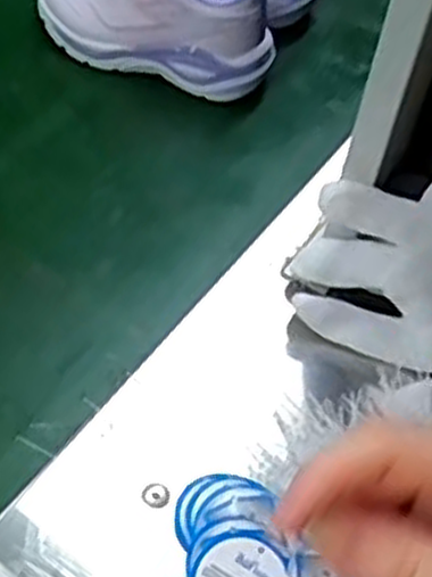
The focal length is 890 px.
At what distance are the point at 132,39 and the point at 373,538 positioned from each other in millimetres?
514

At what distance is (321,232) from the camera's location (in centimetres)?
54.8

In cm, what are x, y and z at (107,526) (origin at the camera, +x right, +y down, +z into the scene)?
(-5.4, 12.0, 43.8)

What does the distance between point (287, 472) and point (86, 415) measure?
115 mm

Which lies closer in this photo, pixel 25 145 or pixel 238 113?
pixel 25 145

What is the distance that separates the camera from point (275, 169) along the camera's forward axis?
67.0 cm

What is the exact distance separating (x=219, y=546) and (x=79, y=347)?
0.172 meters

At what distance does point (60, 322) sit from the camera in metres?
0.542

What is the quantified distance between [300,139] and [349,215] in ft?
0.655

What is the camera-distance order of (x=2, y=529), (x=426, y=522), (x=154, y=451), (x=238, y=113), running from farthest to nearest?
(x=238, y=113) → (x=154, y=451) → (x=2, y=529) → (x=426, y=522)

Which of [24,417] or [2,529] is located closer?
[2,529]

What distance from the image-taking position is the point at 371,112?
0.485 metres

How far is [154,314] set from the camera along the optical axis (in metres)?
0.555

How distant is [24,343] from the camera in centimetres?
52.9

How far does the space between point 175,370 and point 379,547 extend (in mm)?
259

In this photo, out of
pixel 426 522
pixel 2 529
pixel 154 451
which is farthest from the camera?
pixel 154 451

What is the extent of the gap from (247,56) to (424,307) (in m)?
0.264

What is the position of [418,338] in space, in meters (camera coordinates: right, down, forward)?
(0.113, 0.029, 0.515)

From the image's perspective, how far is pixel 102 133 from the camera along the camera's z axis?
655 millimetres

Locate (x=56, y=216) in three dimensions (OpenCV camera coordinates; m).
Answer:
(-0.108, -0.048, 0.604)

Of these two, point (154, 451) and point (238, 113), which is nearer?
point (154, 451)

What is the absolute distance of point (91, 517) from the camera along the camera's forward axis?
439 millimetres

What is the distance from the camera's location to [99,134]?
65.3cm
